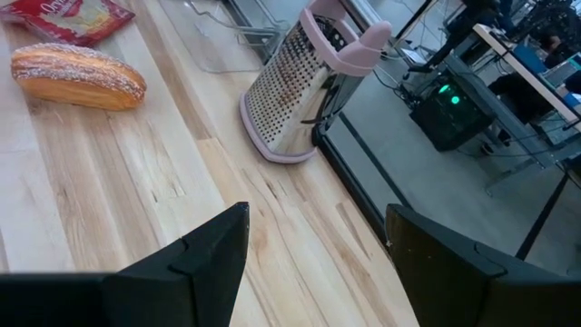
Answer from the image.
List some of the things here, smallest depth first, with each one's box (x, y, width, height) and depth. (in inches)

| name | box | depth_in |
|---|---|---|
| desk | [0, 0, 418, 326] | 12.9 |
| sugared bread pastry | [11, 44, 135, 67] | 13.7 |
| metal box grater | [240, 0, 151, 164] | 17.1 |
| red snack bag | [0, 0, 134, 46] | 17.3 |
| clear plastic container | [160, 0, 130, 73] | 24.4 |
| desk | [473, 25, 108, 168] | 94.6 |
| black computer tower | [410, 75, 86, 77] | 102.1 |

